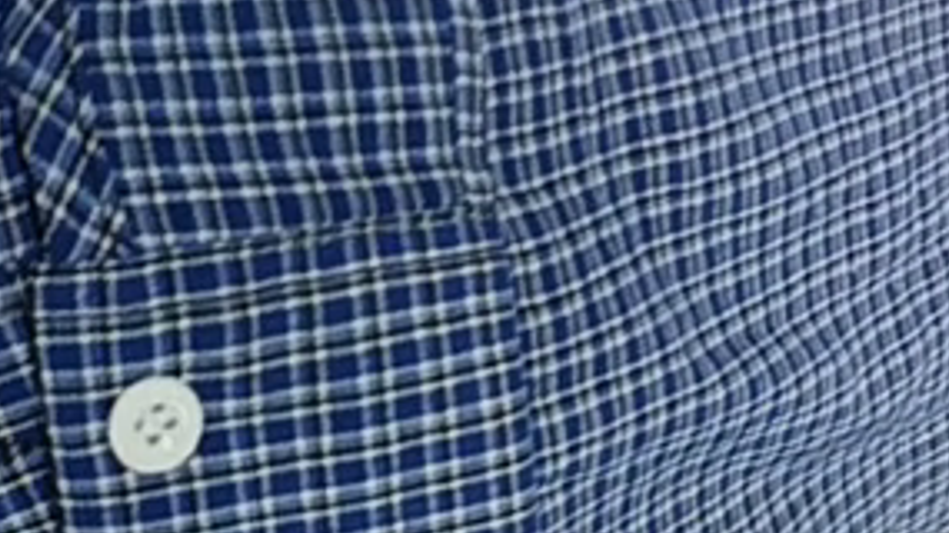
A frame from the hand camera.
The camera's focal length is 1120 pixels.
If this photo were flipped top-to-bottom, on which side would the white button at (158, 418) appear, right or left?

Left

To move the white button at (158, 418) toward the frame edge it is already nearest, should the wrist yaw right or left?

Right

